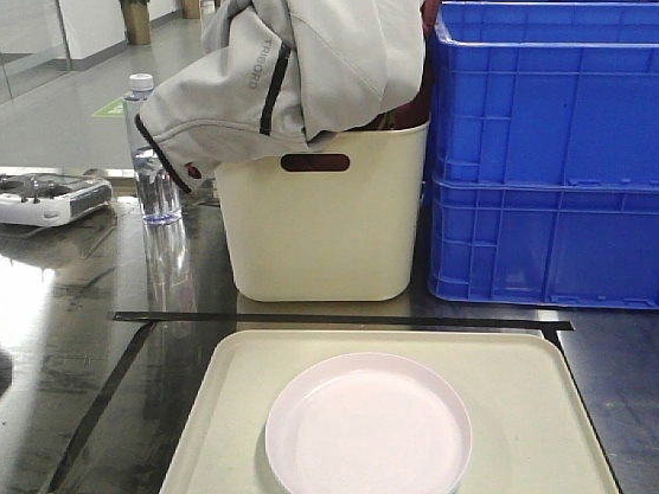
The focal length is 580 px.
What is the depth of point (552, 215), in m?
0.676
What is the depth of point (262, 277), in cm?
70.9
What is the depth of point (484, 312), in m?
0.722
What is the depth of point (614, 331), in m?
0.698
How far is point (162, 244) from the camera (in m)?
0.877
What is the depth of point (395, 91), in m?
0.562
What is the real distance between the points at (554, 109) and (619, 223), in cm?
16.4
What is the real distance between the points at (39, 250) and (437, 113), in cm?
62.5
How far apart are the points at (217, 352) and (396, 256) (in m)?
0.233
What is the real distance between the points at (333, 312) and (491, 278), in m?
0.201
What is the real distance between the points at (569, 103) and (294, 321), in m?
0.413
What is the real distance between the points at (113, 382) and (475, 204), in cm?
44.2
